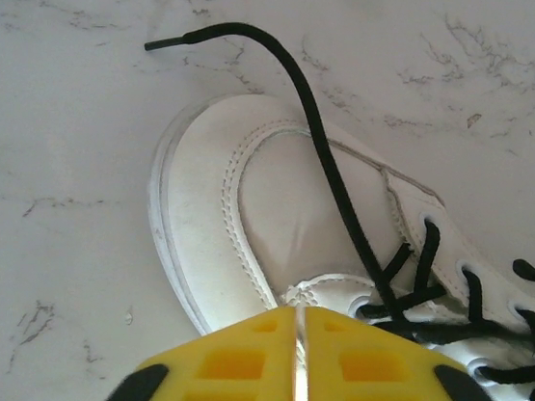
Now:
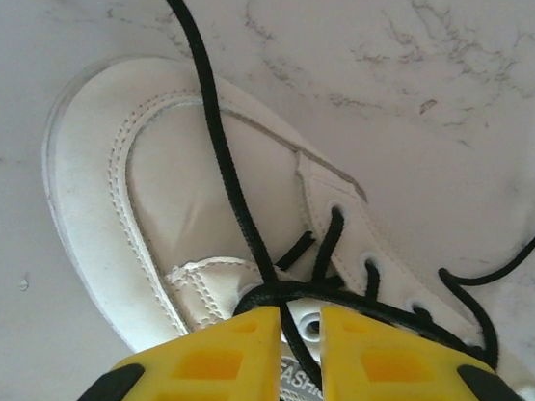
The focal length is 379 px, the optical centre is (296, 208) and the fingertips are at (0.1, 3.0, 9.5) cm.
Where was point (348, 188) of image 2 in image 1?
[432, 200]
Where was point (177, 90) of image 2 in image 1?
[274, 121]
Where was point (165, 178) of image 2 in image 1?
[272, 203]
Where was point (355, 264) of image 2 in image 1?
[453, 272]
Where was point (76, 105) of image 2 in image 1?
[186, 142]
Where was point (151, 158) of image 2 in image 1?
[259, 185]
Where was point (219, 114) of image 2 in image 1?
[324, 138]
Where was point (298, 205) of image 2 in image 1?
[393, 219]
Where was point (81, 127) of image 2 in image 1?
[193, 162]
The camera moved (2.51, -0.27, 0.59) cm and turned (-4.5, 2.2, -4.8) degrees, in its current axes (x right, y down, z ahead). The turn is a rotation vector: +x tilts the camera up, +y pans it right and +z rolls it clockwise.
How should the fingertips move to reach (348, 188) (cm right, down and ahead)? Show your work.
Same point in image 1: (432, 200)
Lens distortion: small
Corrected for the turn = (432, 200) rotated by (4.5, -2.2, 4.8) degrees = (418, 181)
Disparity in x = 418 − 348 = 70 px
Pixels from centre = 418 − 296 = 122 px
Depth = (focal length × move right − pixels from centre × move ahead) / disparity = (379 × 2.51 − 122 × 0.59) / 70 = (951.29 − 71.98) / 70 = 879.31 / 70 = 12.6 cm
Right of the camera = (x − centre x) × depth / focal length = (348 − 296) × 12.6 / 379 = 1.7 cm
Down from the camera = (y − centre y) × depth / focal length = (188 − 208) × 12.6 / 379 = -0.7 cm
From the fingertips = (right, down, depth) − fingertips = (1.7, -0.7, 12.6) − (0.1, 3.0, 9.5) = (1.6, -3.7, 3.1) cm
Between the fingers? no
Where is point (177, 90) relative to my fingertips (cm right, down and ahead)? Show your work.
Same point in image 1: (274, 121)
Lens distortion: small
Corrected for the turn = (274, 121) rotated by (4.5, -2.2, 4.8) degrees = (268, 87)
Disparity in x = 268 − 177 = 91 px
Pixels from centre = 268 − 296 = -28 px
Depth = (focal length × move right − pixels from centre × move ahead) / disparity = (379 × 2.51 − (-28) × 0.59) / 91 = (951.29 − (-16.52)) / 91 = 967.81 / 91 = 10.6 cm
Right of the camera = (x − centre x) × depth / focal length = (177 − 296) × 10.6 / 379 = -3.3 cm
Down from the camera = (y − centre y) × depth / focal length = (90 − 208) × 10.6 / 379 = -3.3 cm
From the fingertips = (right, down, depth) − fingertips = (-3.3, -3.3, 10.6) − (0.1, 3.0, 9.5) = (-3.4, -6.3, 1.1) cm
Between the fingers? no
